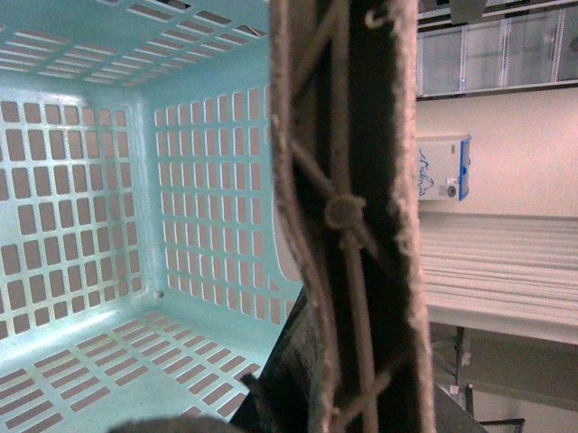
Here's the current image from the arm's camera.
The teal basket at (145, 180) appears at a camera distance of 32.5 cm.
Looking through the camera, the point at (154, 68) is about 26.5 cm away.
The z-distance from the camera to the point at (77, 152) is 27.8 cm.
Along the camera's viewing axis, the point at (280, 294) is 27.9 cm out.
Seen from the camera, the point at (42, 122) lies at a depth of 25.8 cm.
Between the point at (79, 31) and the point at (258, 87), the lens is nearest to the point at (79, 31).
